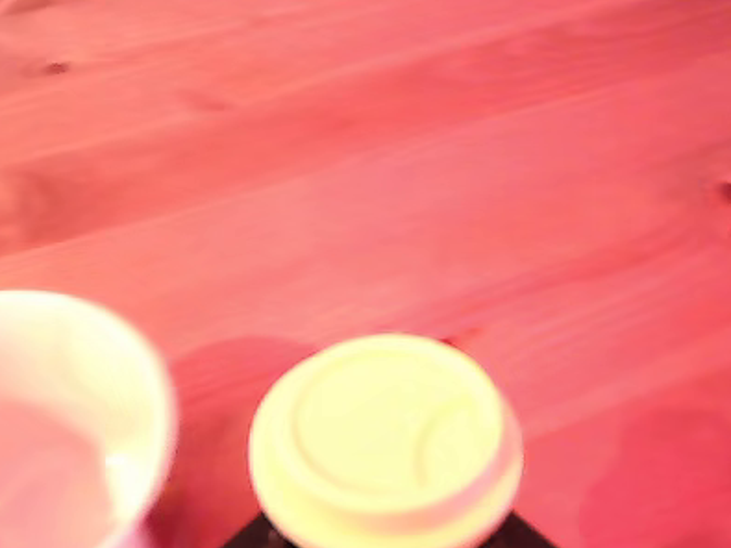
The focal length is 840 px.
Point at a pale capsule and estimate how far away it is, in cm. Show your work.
Pixel: (384, 460)
Opposite edges: (291, 540), (510, 409)
Span in the image = sqrt((510 - 291)**2 + (540 - 409)**2) = 255 px
True span ~ 3.0 cm
Depth = focal length * true span / span in the image = 840 * 3.0 / 255 = 9.9 cm
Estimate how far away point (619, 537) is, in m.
0.256
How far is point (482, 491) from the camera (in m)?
0.093
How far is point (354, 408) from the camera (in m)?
0.100
